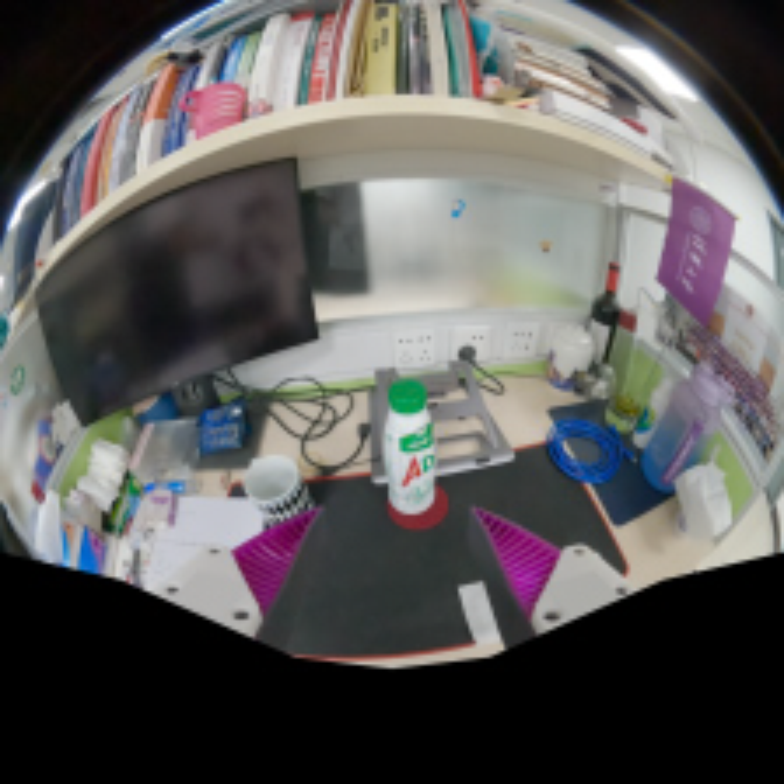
> 2 centimetres of clearance, enough for the white bottle located at column 411, row 449?
A) No
B) Yes
A
> Of the white bottle located at column 411, row 449 and the white cup located at column 274, row 484, which lies nearer to the camera?
A) the white bottle
B) the white cup
A
> What's the as-the-crow-flies distance from the white bottle located at column 411, row 449 to the black monitor located at column 208, row 274?
A) 38.0 centimetres
B) 79.6 centimetres
A
> Where along the depth axis is the black monitor located at column 208, row 274, counting from the camera?
A) 57.1 centimetres
B) 36.9 centimetres
C) 88.3 centimetres
B
